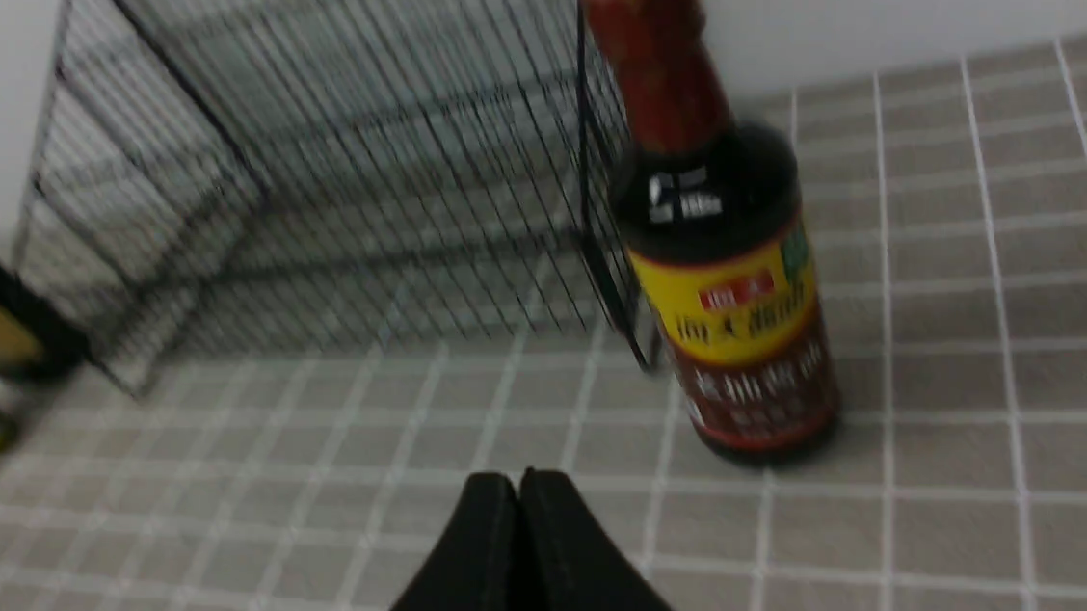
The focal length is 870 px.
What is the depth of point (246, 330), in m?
0.600
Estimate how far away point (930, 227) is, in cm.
44.9
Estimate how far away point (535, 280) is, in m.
0.521
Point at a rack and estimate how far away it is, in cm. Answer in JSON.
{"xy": [331, 129], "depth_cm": 69.8}
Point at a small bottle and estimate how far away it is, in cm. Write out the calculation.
Position in the image: (703, 182)
Opposite edges: (616, 221), (798, 187)
Size in the image = √((798 - 616)² + (221 - 187)²) = 185 px
True size ≈ 6.0 cm
Depth = focal length × true size / size in the image = 870 × 6.0 / 185 = 28.2 cm
